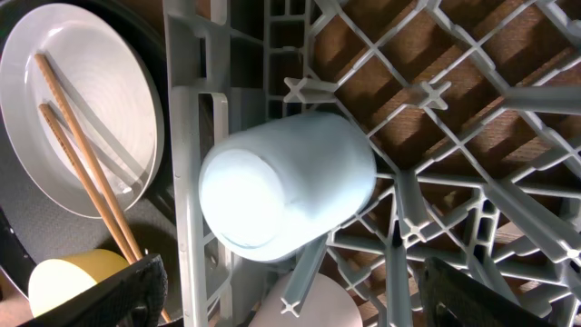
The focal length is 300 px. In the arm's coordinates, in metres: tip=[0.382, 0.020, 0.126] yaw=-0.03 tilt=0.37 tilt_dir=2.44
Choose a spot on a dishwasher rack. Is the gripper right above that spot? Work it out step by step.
Dishwasher rack: at (185, 136)
Where the gripper would land: (310, 230)
Offset right in the image ≈ -0.061 m
Offset up in the image ≈ 0.037 m
Image right, in the arm's axes = (cos(yaw), sin(yaw)) = (cos(-0.03), sin(-0.03)) = (1.000, -0.030)
Image up, in the arm's axes = (-sin(yaw), cos(yaw)) = (0.030, 1.000)
Move = offset right × image right + offset up × image up = -0.061 × (1.000, -0.030) + 0.037 × (0.030, 1.000) = (-0.060, 0.039) m
New position = tip + move = (0.382, 0.020) + (-0.060, 0.039) = (0.322, 0.059) m
Length of the move = √((-0.060)² + 0.039²) = 0.072 m
Lined up (within 0.02 m)? 0.072 ≥ 0.02, so no
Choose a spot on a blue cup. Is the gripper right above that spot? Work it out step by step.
Blue cup: at (286, 190)
Where the gripper would land: (310, 230)
Offset right in the image ≈ -0.009 m
Offset up in the image ≈ 0.018 m
Image right, in the arm's axes = (cos(yaw), sin(yaw)) = (cos(-0.03), sin(-0.03)) = (1.000, -0.030)
Image up, in the arm's axes = (-sin(yaw), cos(yaw)) = (0.030, 1.000)
Move = offset right × image right + offset up × image up = -0.009 × (1.000, -0.030) + 0.018 × (0.030, 1.000) = (-0.008, 0.018) m
New position = tip + move = (0.382, 0.020) + (-0.008, 0.018) = (0.374, 0.038) m
Length of the move = √((-0.008)² + 0.018²) = 0.01970 m
Lined up (within 0.02 m)? 0.01970 < 0.02, so yes
